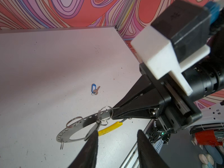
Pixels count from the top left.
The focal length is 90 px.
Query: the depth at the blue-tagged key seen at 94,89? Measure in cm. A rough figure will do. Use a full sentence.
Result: The blue-tagged key seen at 94,89 is at a depth of 49 centimeters.
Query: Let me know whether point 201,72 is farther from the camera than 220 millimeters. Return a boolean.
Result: False
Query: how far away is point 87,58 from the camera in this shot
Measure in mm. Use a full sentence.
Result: From the lens, point 87,58 is about 556 millimeters away.
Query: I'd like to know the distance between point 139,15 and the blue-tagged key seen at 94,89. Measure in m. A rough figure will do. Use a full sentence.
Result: Point 139,15 and the blue-tagged key seen at 94,89 sit about 0.63 meters from each other.
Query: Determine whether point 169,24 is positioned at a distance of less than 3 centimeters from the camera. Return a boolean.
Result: False
